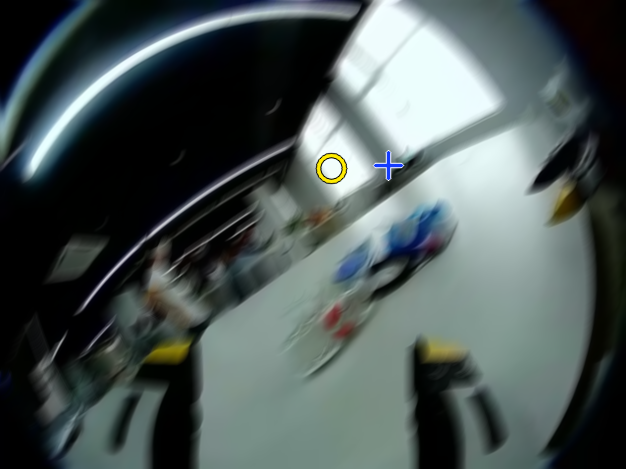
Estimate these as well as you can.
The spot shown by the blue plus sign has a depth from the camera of 336cm.
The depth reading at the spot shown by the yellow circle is 499cm.
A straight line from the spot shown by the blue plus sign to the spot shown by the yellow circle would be 190cm long.
